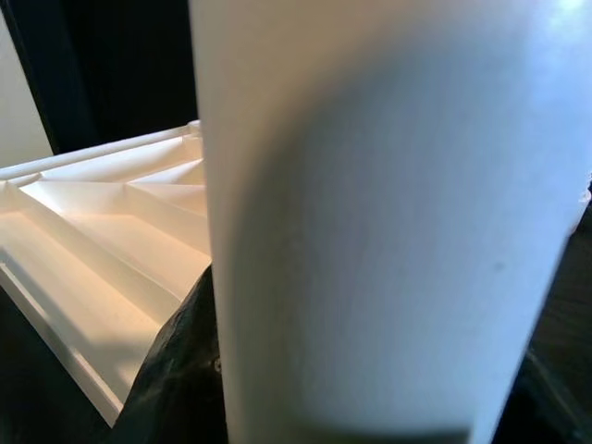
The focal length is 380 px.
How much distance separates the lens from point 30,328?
0.227 m

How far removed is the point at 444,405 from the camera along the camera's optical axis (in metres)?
0.056

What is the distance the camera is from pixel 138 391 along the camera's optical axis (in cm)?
5.9

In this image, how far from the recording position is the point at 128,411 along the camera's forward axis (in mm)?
57

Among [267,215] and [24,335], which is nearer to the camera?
[267,215]

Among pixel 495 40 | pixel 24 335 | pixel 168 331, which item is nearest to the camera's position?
pixel 495 40

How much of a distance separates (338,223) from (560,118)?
0.031 meters

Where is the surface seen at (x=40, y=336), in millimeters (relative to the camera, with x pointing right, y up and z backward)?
(-154, -71, -222)

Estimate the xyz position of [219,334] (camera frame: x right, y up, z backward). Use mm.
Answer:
(-13, -20, -63)

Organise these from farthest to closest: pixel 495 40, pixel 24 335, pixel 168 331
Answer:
pixel 24 335 > pixel 168 331 > pixel 495 40

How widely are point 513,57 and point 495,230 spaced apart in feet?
0.072

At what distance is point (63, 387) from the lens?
0.628ft

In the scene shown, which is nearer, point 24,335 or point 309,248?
point 309,248

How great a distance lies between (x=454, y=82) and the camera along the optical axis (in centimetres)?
4.5

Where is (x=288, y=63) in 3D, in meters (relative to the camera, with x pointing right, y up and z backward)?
(-0.001, 0.019, -0.046)

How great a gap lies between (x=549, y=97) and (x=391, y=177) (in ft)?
0.072

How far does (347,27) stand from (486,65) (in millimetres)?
17

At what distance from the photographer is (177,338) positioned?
0.064 metres

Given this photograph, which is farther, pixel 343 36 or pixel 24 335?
pixel 24 335

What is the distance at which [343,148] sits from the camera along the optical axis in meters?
0.047

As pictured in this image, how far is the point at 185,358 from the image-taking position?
6.1cm

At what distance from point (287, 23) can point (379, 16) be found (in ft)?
0.036
